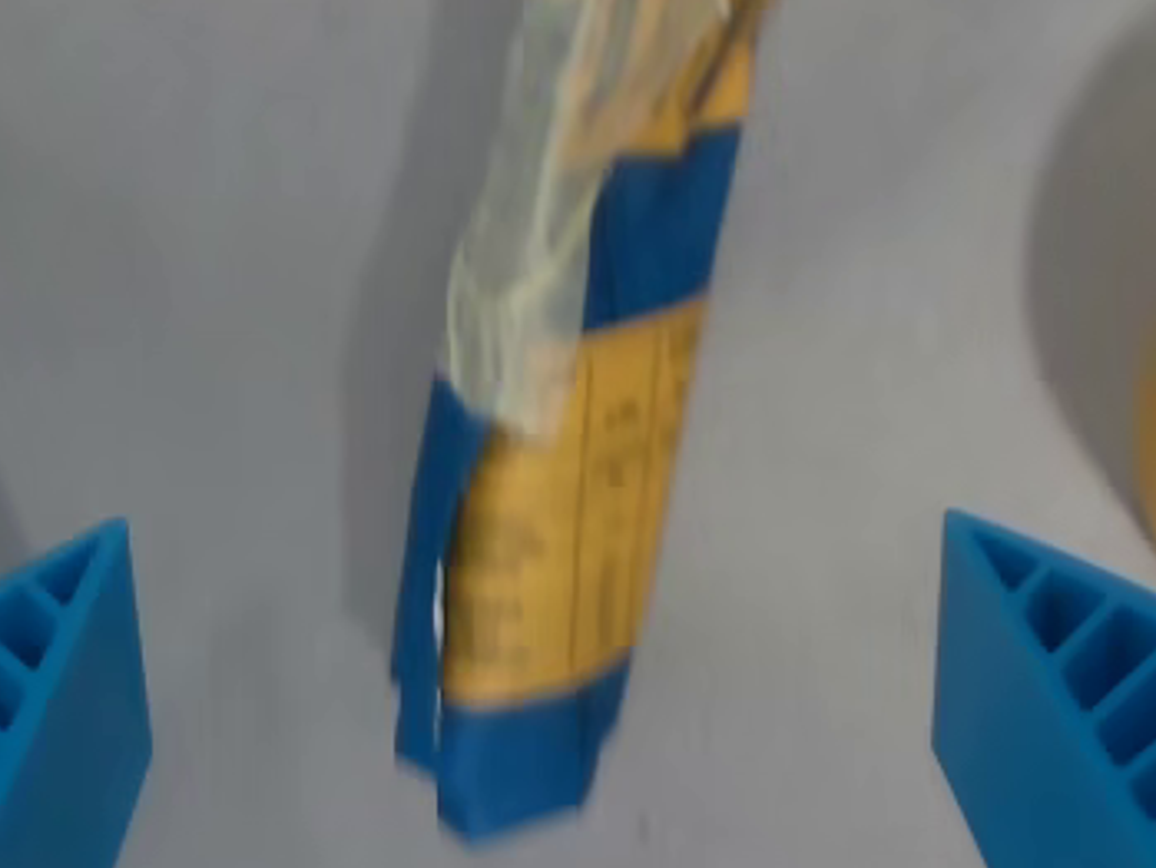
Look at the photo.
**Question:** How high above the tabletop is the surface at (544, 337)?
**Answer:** roughly 1.4 inches

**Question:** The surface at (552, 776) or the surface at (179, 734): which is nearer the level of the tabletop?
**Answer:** the surface at (179, 734)

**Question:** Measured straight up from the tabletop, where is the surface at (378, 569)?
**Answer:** roughly 0.0 inches

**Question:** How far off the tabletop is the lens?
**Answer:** roughly 10.7 inches

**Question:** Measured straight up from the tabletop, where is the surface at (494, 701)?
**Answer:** roughly 1.4 inches

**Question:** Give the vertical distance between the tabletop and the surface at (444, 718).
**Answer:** roughly 1.4 inches

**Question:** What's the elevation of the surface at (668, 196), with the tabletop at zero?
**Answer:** roughly 0.8 inches

